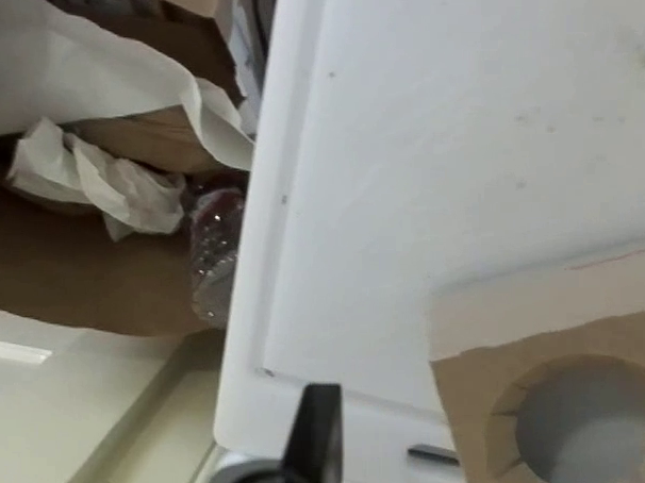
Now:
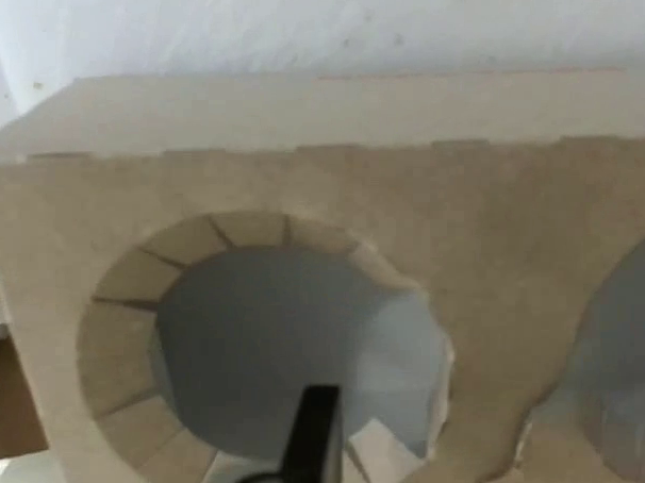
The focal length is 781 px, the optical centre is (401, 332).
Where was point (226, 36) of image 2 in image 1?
[458, 91]
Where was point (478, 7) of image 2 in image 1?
[608, 131]
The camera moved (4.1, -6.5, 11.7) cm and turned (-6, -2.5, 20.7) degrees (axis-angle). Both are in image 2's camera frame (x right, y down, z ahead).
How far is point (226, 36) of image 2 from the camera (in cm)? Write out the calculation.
Match in image 1: (458, 91)
Lens distortion: small
Without the rotation = (458, 91) rotated by (6, 2.5, -20.7) degrees = (387, -12)
Parallax in x = 387 - 226 = 161 px
Pixels from centre = 387 - 401 = -14 px
Depth = (focal length * move right - pixels from centre * move ahead) / parallax = (781 * 4.1 - (-14) * 11.7) / 161 = (3202.1 - (-163.8)) / 161 = 3365.9 / 161 = 20.9 cm
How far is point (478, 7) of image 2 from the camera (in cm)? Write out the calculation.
Match in image 1: (608, 131)
Lens distortion: small
Without the rotation = (608, 131) rotated by (6, 2.5, -20.7) degrees = (549, -30)
Parallax in x = 549 - 478 = 71 px
Pixels from centre = 549 - 401 = 148 px
Depth = (focal length * move right - pixels from centre * move ahead) / parallax = (781 * 4.1 - 148 * 11.7) / 71 = (3202.1 - 1731.6) / 71 = 1470.5 / 71 = 20.7 cm
